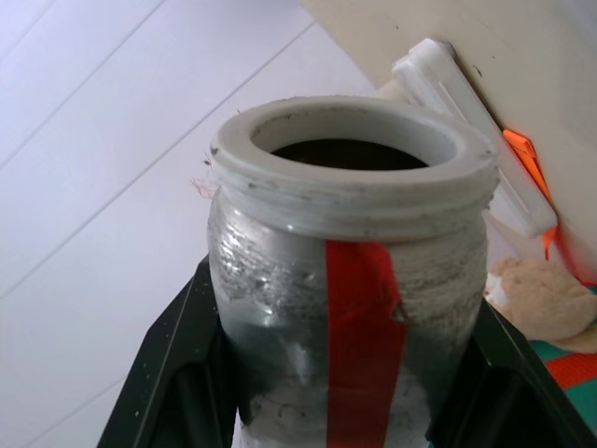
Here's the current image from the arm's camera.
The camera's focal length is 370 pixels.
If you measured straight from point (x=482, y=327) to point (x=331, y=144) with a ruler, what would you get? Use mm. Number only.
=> 45
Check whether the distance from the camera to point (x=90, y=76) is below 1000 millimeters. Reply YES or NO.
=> YES.
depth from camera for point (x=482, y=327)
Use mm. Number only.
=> 68
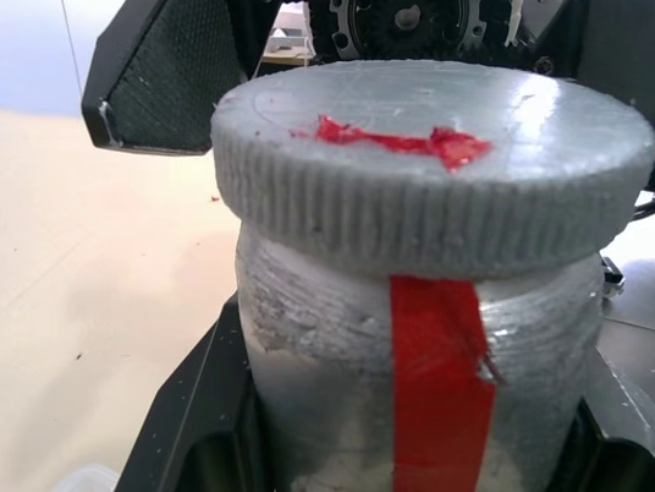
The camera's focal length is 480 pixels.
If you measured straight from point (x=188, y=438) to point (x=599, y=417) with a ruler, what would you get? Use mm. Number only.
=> 51
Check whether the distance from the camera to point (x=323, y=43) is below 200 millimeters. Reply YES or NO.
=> YES.
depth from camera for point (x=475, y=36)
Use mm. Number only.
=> 114
